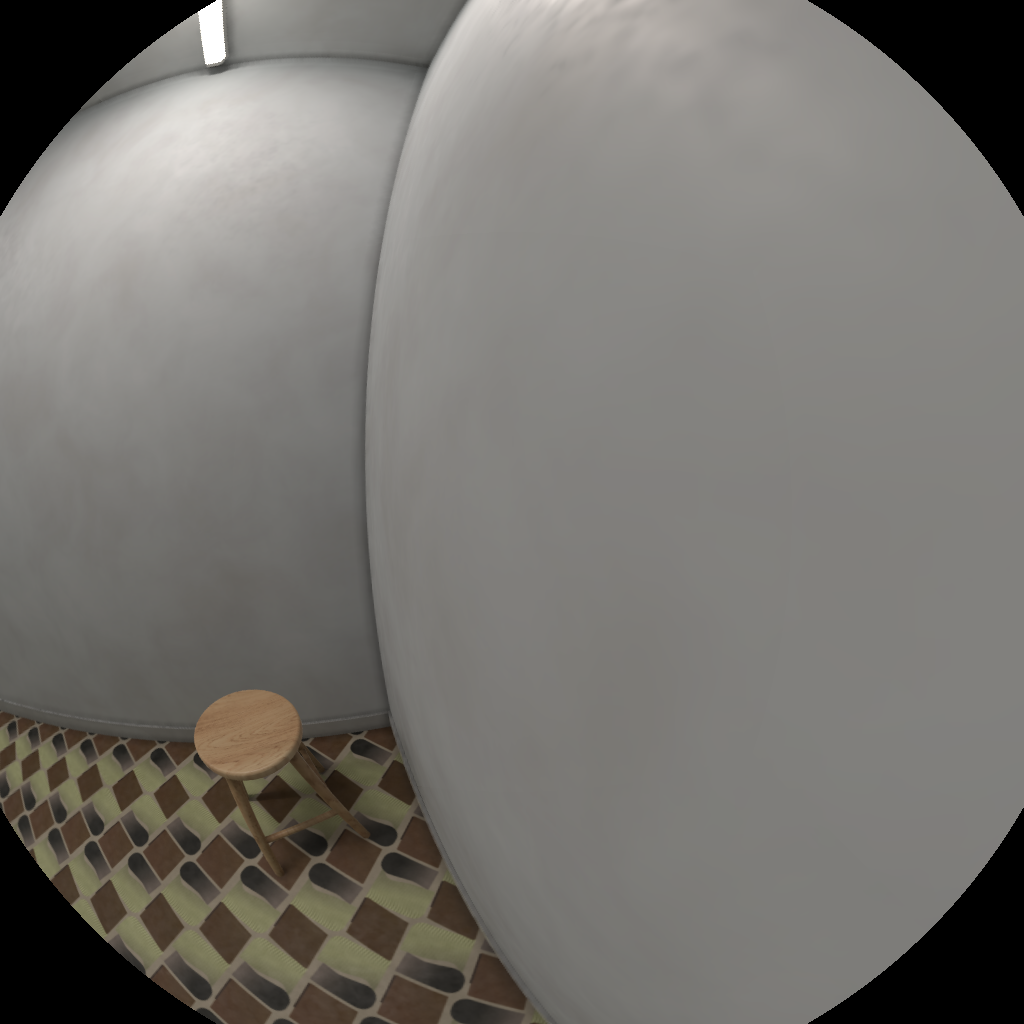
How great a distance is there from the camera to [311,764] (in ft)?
2.38

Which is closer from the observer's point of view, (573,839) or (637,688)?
(637,688)

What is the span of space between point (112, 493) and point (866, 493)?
131.1cm

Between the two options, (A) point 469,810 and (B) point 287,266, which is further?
(B) point 287,266

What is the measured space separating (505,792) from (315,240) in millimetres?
1201

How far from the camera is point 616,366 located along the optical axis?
9.8cm

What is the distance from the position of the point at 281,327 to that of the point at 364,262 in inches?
11.53

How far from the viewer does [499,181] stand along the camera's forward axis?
0.497ft

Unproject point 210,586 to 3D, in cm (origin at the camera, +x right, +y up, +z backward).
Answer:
(-88.4, -21.8, -76.6)

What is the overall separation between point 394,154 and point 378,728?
2014mm

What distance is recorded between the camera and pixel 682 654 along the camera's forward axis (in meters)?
0.08

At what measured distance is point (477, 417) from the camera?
19.4 cm

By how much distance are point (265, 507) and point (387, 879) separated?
1085mm

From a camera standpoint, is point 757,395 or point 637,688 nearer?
point 757,395

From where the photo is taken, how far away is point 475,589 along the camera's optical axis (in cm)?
21.4

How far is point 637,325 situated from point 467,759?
0.35 meters

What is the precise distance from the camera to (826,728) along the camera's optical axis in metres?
0.04

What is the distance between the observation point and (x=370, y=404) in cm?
76.8

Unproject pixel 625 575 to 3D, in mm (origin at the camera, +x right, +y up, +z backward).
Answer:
(34, -19, -102)

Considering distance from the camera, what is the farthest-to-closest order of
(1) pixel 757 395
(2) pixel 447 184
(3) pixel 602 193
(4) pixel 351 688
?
(4) pixel 351 688 → (2) pixel 447 184 → (3) pixel 602 193 → (1) pixel 757 395

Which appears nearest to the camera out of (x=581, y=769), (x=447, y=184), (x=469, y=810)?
(x=581, y=769)

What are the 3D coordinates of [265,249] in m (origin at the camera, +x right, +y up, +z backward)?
(-0.677, 0.721, -0.620)

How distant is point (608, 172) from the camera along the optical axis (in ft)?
0.27
